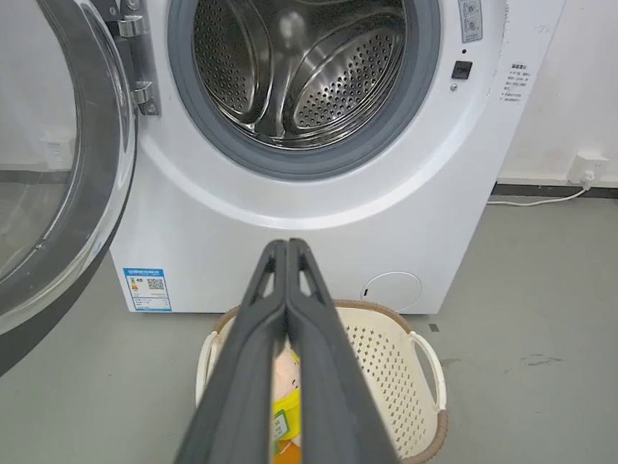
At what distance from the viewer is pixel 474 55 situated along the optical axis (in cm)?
45.5

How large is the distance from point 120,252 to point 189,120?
0.845 ft

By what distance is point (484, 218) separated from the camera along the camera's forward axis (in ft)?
3.585

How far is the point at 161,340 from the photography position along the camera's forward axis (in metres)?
0.656

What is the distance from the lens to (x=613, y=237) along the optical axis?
1.058 meters

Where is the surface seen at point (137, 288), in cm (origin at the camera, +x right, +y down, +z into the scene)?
(-31.1, 10.3, 62.7)

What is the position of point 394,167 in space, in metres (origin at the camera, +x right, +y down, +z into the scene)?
(0.127, -0.097, 0.539)

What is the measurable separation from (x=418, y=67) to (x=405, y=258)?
0.310 metres

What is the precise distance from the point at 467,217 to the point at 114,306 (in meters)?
0.694

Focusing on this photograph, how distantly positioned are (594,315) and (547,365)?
0.228m

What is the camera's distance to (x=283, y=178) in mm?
545

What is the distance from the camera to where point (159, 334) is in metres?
0.667

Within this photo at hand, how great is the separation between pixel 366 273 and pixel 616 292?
0.687 meters

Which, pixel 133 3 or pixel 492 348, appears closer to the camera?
pixel 133 3

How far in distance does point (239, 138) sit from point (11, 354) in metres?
0.369

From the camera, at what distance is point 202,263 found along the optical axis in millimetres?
602

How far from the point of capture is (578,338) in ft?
2.426

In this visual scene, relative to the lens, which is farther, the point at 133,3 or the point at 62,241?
the point at 133,3

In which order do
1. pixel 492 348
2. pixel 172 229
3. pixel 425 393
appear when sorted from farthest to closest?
pixel 492 348, pixel 172 229, pixel 425 393

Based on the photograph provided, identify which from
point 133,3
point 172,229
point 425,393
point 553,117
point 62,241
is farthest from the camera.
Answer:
point 553,117

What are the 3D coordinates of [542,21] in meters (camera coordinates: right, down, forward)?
(0.279, -0.252, 0.419)

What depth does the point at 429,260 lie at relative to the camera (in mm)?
632

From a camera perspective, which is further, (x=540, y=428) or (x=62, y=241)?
(x=540, y=428)
